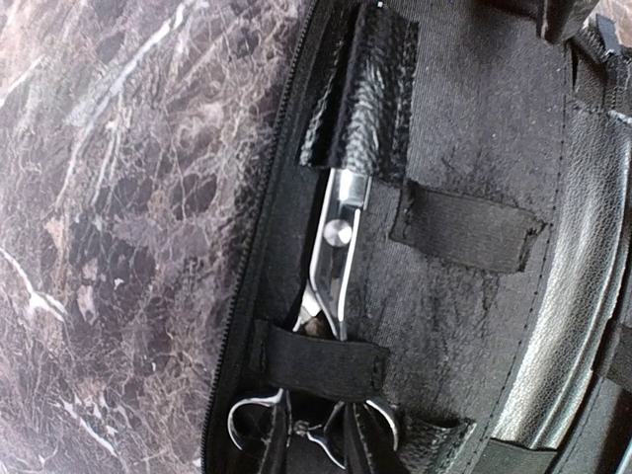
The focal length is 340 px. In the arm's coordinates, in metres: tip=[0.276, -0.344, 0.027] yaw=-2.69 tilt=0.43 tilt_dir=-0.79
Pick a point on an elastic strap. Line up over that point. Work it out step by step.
Elastic strap: at (316, 360)
Where the gripper would land: (317, 412)
Error right in the image ≈ 0.001 m
Error up in the image ≈ 0.021 m
Image right, in the arm's axes = (cos(yaw), sin(yaw)) = (cos(-2.69), sin(-2.69)) = (-0.900, -0.436)
Image up, in the arm's axes = (-sin(yaw), cos(yaw)) = (0.436, -0.900)
Move = error right × image right + error up × image up = 0.001 × (-0.900, -0.436) + 0.021 × (0.436, -0.900) = (0.008, -0.019) m
New position = tip + move = (0.276, -0.344) + (0.008, -0.019) = (0.284, -0.363) m
Distance to move = √(0.008² + (-0.019)²) = 0.021 m
Lined up to begin with (within 0.02 m)? 0.021 ≥ 0.02, so no
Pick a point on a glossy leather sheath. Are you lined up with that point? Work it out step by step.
Glossy leather sheath: at (366, 90)
Where the gripper would land: (317, 412)
Error right in the image ≈ 0.017 m
Error up in the image ≈ 0.096 m
Image right, in the arm's axes = (cos(yaw), sin(yaw)) = (cos(-2.69), sin(-2.69)) = (-0.900, -0.436)
Image up, in the arm's axes = (-sin(yaw), cos(yaw)) = (0.436, -0.900)
Move = error right × image right + error up × image up = 0.017 × (-0.900, -0.436) + 0.096 × (0.436, -0.900) = (0.027, -0.094) m
New position = tip + move = (0.276, -0.344) + (0.027, -0.094) = (0.303, -0.438) m
Distance to move = √(0.027² + (-0.094)²) = 0.098 m
Lined up (within 0.02 m)? 0.098 ≥ 0.02, so no
